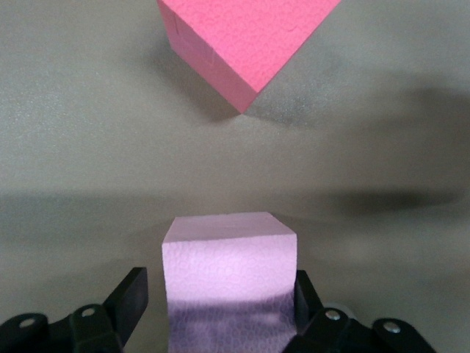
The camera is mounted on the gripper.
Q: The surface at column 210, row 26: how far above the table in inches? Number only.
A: 2.3
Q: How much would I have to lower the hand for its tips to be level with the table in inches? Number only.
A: 1.0
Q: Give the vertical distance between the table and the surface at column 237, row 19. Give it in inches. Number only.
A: 2.3
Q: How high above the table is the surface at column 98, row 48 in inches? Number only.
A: 0.0
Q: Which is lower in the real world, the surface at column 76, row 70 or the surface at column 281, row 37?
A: surface at column 76, row 70
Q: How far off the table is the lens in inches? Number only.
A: 7.3
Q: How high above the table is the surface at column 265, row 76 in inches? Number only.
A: 2.3
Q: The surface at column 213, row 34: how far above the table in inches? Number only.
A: 2.3
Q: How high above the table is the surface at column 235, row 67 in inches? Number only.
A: 2.3
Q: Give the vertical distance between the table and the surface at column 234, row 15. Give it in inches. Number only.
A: 2.3
